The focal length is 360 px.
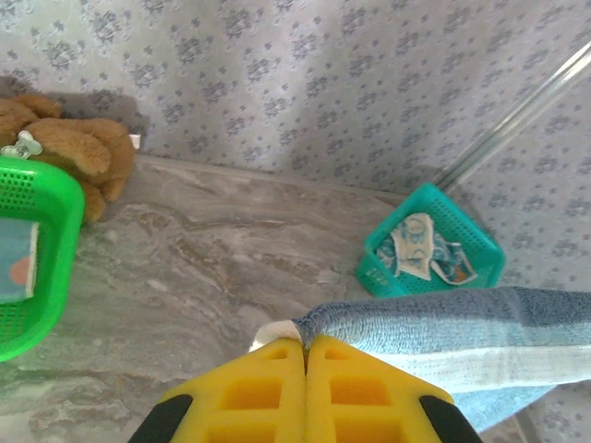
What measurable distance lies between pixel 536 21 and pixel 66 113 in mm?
847

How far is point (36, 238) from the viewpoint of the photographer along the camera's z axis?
19.79 inches

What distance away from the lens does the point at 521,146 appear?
2.726 ft

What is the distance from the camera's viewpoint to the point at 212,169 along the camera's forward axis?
756mm

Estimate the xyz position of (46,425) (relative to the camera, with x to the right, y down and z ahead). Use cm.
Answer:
(-29.5, 23.8, 41.8)

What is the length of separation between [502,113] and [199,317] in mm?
795

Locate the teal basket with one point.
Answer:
(397,281)

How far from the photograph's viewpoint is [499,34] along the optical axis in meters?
0.657

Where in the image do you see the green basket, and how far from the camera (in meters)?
(55, 268), 0.432 meters

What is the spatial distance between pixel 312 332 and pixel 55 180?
1.743 ft

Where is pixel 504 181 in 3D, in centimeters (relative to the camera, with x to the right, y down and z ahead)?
(49.1, -9.8, 86.3)

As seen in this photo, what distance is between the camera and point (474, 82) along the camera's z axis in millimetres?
743

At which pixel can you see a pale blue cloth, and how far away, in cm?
(17, 261), 47.8 cm

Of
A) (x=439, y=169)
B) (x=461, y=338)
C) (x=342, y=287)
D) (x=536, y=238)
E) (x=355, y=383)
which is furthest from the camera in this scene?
(x=439, y=169)

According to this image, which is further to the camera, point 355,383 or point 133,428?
point 133,428

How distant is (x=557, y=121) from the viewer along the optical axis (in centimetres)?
76.4

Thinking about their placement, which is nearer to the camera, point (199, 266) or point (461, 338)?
point (461, 338)

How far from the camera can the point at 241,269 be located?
2.135 feet

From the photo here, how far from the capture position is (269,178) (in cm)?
81.4

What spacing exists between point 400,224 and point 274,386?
803 millimetres
